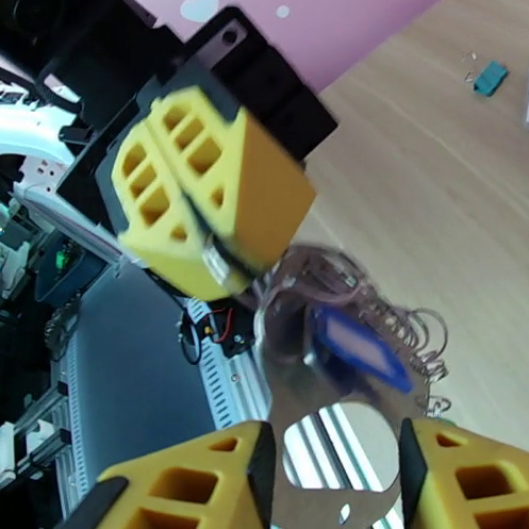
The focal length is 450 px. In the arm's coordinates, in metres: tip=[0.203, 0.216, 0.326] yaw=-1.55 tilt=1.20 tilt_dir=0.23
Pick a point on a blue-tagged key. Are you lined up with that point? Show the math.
Blue-tagged key: pixel (359, 350)
Going straight down, the gripper lands at: (517, 476)
Gap right in the picture: about 0.001 m
Gap up in the picture: about 0.024 m
Picture right, in the arm's axes = (cos(yaw), sin(yaw)) = (cos(-1.55), sin(-1.55)) = (0.021, -1.000)
Picture up, in the arm's axes = (-sin(yaw), cos(yaw)) = (1.000, 0.021)
Move = gap right * picture right + gap up * picture up = 0.001 * (0.021, -1.000) + 0.024 * (1.000, 0.021) = (0.024, 0.000) m
New position = tip + move = (0.203, 0.216) + (0.024, 0.000) = (0.227, 0.216) m
Length of the move = sqrt(0.024^2 + 0.000^2) = 0.024 m
Lined up (within 0.02 m)? 0.024 >= 0.02, so no
